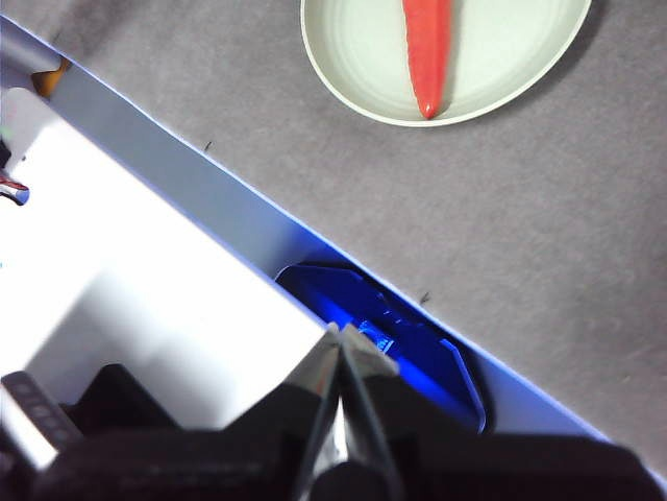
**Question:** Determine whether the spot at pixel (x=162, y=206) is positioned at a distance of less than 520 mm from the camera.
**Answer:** yes

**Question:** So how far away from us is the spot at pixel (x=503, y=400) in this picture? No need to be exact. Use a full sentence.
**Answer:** From the lens, the spot at pixel (x=503, y=400) is about 94 cm away.

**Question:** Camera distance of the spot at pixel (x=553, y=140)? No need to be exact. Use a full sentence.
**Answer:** Seen from the camera, the spot at pixel (x=553, y=140) lies at a depth of 31 cm.

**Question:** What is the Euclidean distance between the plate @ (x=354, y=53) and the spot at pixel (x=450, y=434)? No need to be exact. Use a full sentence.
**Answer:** The plate @ (x=354, y=53) and the spot at pixel (x=450, y=434) are 35 cm apart.

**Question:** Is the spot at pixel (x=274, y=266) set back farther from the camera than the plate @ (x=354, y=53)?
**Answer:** yes

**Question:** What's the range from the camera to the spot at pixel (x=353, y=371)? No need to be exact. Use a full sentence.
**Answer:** In this image, the depth of the spot at pixel (x=353, y=371) is roughly 10 cm.

